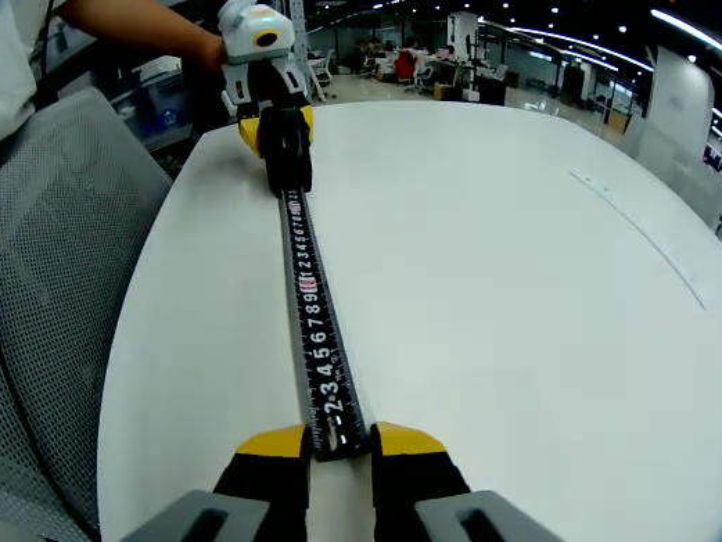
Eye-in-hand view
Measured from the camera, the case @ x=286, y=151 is 26 cm away.
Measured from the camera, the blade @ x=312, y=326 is 16 cm away.
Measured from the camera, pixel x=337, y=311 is 18 cm away.
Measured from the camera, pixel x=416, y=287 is 19 cm away.
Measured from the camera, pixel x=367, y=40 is 468 cm away.
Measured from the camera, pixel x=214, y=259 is 21 cm away.
